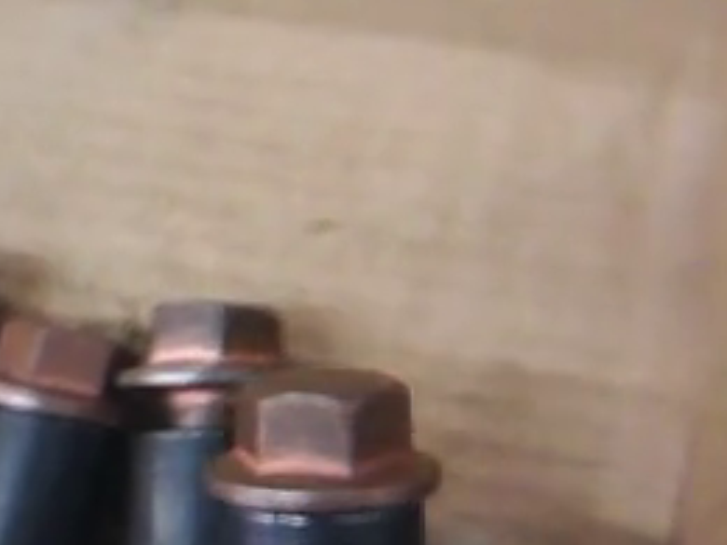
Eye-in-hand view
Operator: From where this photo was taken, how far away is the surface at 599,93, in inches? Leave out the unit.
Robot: 6
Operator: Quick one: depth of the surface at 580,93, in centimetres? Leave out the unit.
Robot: 15
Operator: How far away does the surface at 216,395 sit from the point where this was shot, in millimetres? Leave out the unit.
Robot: 137
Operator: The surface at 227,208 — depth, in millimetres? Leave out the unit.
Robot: 157
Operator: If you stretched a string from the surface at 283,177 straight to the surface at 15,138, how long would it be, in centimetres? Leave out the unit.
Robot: 3
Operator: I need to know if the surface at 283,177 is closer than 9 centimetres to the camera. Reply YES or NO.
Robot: NO
